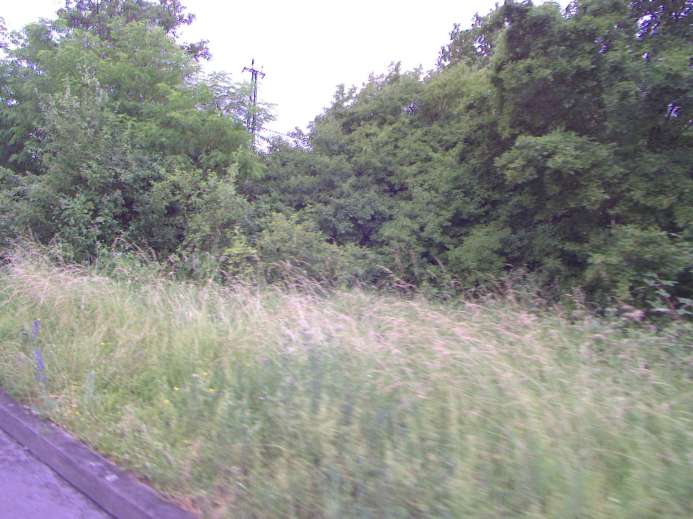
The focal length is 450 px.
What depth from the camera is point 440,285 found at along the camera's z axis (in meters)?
9.83

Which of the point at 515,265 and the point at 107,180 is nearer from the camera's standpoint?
the point at 107,180

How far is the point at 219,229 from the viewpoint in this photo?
907 centimetres

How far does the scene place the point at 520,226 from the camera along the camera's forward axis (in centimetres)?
1014

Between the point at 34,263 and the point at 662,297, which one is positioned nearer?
the point at 34,263

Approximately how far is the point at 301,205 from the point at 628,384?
8.39 meters

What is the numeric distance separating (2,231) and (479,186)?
10.7 m

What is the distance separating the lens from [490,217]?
10.7 m

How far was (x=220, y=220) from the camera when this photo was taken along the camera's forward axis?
864cm

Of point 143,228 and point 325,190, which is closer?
point 143,228

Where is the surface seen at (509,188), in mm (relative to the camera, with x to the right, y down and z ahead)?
(3963, -1650, 10947)

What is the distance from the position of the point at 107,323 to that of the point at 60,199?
4.93 m

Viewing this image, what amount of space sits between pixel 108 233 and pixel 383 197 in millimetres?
6313

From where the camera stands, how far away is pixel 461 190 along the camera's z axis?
438 inches

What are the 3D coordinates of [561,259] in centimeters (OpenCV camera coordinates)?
(403, 1, 840)

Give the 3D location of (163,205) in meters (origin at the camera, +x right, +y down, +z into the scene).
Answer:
(-3.79, -1.06, 9.21)

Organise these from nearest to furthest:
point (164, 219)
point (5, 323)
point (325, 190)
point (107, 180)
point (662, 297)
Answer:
point (5, 323) < point (662, 297) < point (107, 180) < point (164, 219) < point (325, 190)

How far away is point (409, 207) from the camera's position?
33.8 feet

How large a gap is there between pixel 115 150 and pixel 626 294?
9431mm

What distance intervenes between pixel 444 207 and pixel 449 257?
1219 mm

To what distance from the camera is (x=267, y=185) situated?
12413 millimetres

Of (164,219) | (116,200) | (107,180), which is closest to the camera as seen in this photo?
(107,180)

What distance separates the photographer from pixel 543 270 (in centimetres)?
898
